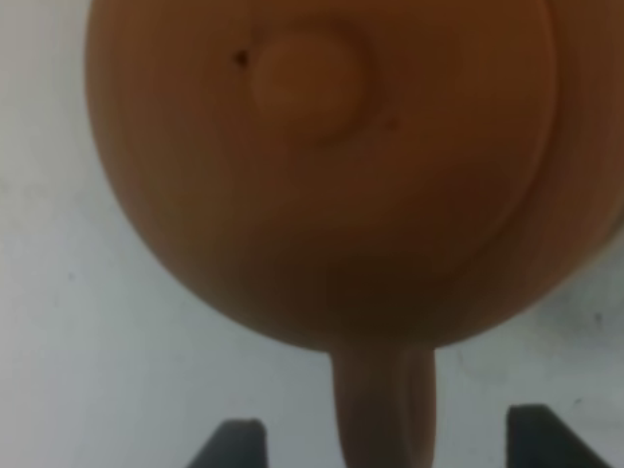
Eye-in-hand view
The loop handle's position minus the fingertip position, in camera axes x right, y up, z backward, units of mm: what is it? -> 3, 2, -6
